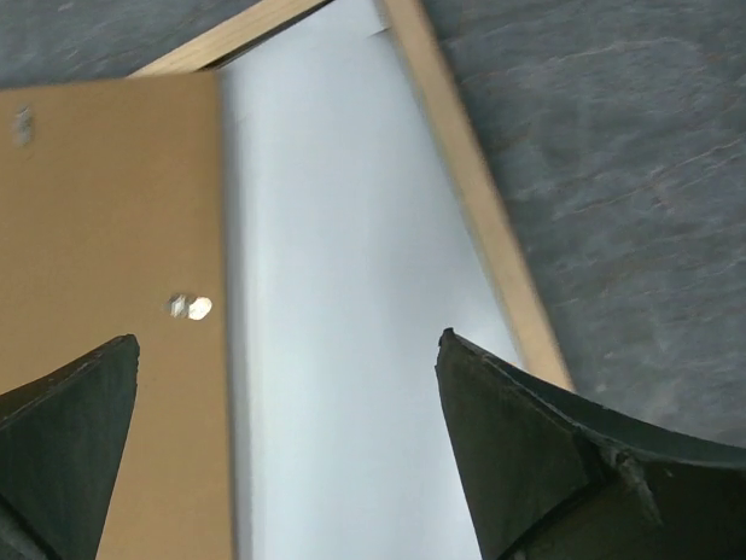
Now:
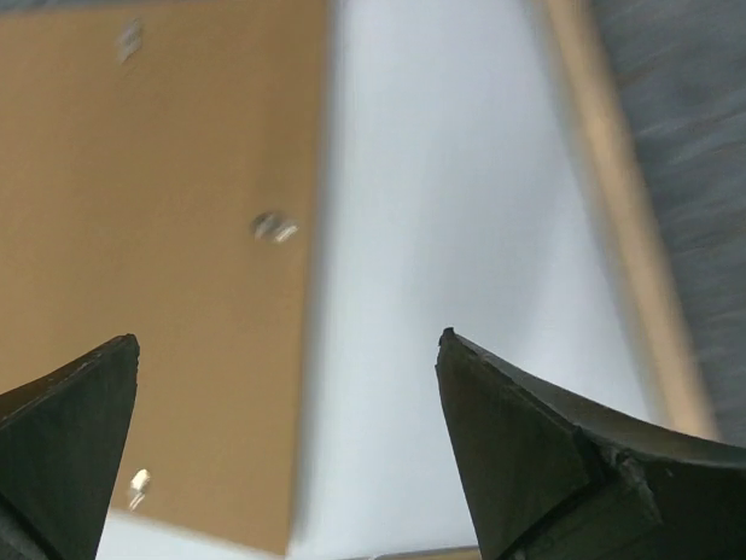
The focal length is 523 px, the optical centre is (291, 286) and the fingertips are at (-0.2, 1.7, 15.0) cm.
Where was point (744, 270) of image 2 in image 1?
[620, 315]
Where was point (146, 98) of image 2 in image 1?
[49, 182]
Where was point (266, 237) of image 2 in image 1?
[182, 315]
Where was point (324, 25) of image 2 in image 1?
[219, 104]
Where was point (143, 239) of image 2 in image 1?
[63, 319]
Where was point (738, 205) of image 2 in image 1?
[610, 255]
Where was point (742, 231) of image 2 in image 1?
[617, 278]
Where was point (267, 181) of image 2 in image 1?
[180, 260]
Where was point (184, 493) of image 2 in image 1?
[125, 540]
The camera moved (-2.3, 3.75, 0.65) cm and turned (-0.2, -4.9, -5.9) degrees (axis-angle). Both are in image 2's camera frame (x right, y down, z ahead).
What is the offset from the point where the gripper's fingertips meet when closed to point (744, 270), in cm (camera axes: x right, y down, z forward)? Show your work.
Same point in image 1: (620, 315)
Lens distortion: small
Corrected for the turn = (620, 315) rotated by (0.2, 4.9, 5.9) degrees = (681, 353)
Shift in y = 353 - 270 = 83 px
Pixels from centre = 353 - 286 = 67 px
Depth = (focal length * move down - pixels from centre * move ahead) / shift = (523 * 3.75 - 67 * 0.65) / 83 = (1961.25 - 43.55) / 83 = 1917.7 / 83 = 23.1 cm
Right of the camera ~ 20.2 cm
Down from the camera ~ -0.7 cm
From the fingertips = (right, down, depth) - fingertips = (20.2, -0.7, 23.1) - (-0.2, 1.7, 15.0) = (20.4, -2.4, 8.1) cm
Between the fingers? no
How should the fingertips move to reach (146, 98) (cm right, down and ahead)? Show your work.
Same point in image 1: (49, 182)
Lens distortion: small
Corrected for the turn = (49, 182) rotated by (0.2, 4.9, 5.9) degrees = (113, 162)
Shift in y = 162 - 98 = 64 px
Pixels from centre = 162 - 286 = -124 px
Depth = (focal length * move down - pixels from centre * move ahead) / shift = (523 * 3.75 - (-124) * 0.65) / 64 = (1961.25 - (-80.6)) / 64 = 2041.85 / 64 = 31.9 cm
Right of the camera = (x - centre x) * depth / focal length = (146 - 291) * 31.9 / 523 = -8.8 cm
Down from the camera = (y - centre y) * depth / focal length = (98 - 286) * 31.9 / 523 = -11.5 cm
From the fingertips = (right, down, depth) - fingertips = (-8.8, -11.5, 31.9) - (-0.2, 1.7, 15.0) = (-8.6, -13.2, 16.9) cm
Between the fingers? no
